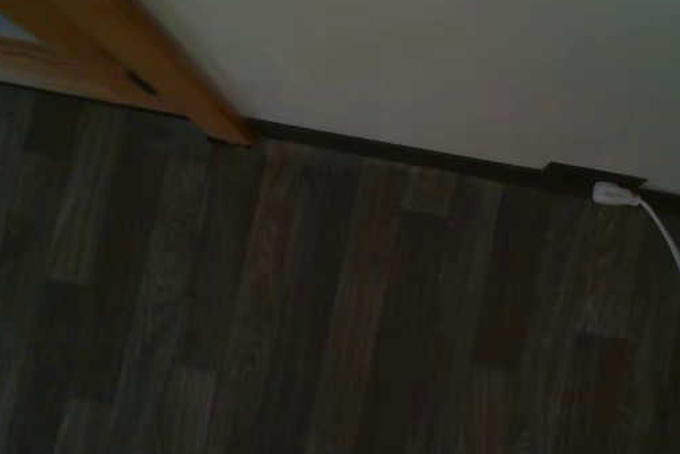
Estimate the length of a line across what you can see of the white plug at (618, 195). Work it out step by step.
Real size: about 6.3 cm
Opposite edges: (592, 192), (640, 198)
Size in the image = sqrt((640 - 592)^2 + (198 - 192)^2) = 48 px
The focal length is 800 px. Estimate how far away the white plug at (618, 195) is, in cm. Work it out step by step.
Distance from the camera = focal length * real size / size in the image = 800 * 6.3 / 48 = 105.0 cm
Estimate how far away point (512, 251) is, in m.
1.098
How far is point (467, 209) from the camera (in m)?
1.099
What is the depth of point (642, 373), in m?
1.093
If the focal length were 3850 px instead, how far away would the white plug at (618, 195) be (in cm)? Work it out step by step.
Distance from the camera = focal length * real size / size in the image = 3850 * 6.3 / 48 = 505.3 cm
